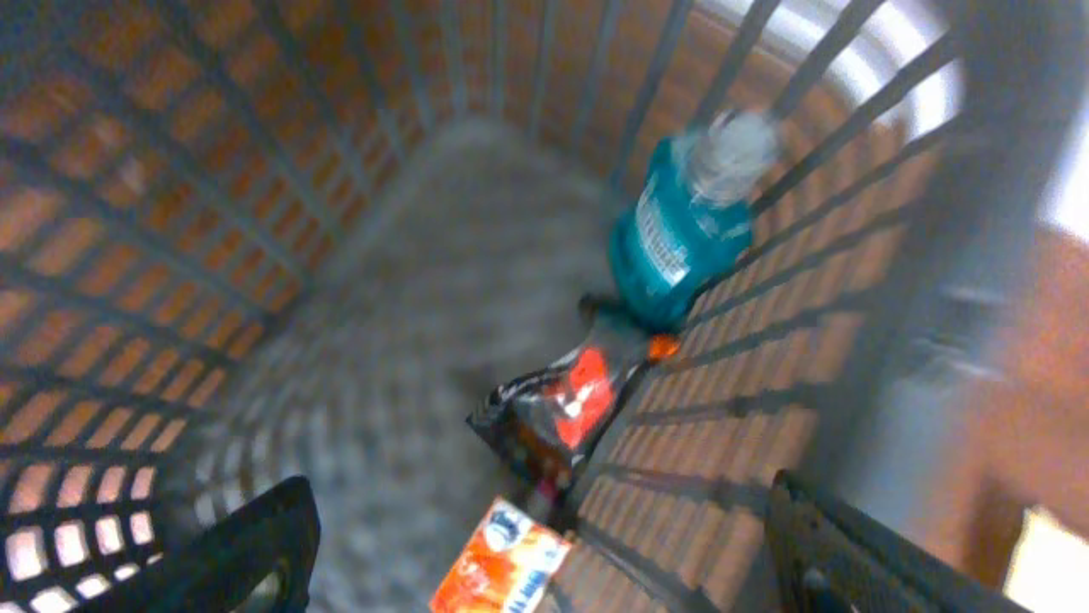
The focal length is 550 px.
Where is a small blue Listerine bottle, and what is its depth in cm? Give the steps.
Pixel: (683, 237)
Edge pixels: (643, 189), (751, 244)
Size in pixels = sqrt((751 - 643)^2 + (244 - 189)^2) = 121 px
Physical size ≈ 6.3 cm
Distance from the camera = focal length * physical size / size in pixels = 550 * 6.3 / 121 = 28.6 cm
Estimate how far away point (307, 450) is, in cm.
35.1
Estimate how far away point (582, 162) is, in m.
0.404
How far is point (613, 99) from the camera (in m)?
0.338
